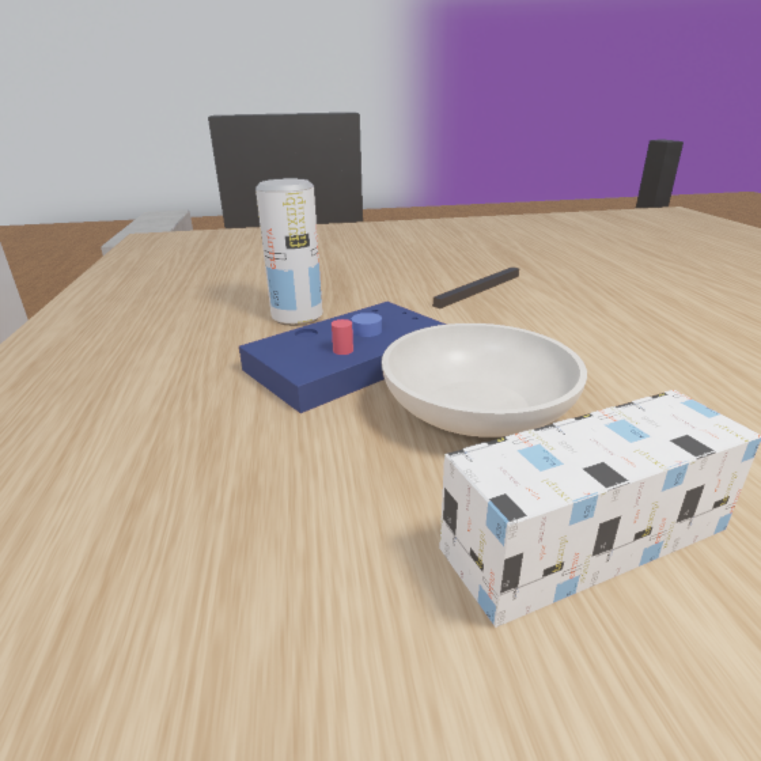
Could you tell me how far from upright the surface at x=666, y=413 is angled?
~90°.
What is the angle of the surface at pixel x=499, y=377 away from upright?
~60°.
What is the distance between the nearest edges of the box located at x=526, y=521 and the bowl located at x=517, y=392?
~4 centimeters.
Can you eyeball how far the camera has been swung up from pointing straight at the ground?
~62°.
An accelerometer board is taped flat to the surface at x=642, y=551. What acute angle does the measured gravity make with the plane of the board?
~0°.
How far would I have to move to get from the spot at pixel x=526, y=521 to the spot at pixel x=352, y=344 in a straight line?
~25 centimeters.
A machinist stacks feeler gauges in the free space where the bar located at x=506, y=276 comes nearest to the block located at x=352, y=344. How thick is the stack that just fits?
~7 centimeters.
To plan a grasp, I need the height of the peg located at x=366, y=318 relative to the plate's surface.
~1 centimeter.
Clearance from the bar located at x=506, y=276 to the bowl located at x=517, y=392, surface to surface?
~14 centimeters.
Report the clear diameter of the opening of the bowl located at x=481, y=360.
~13 centimeters.
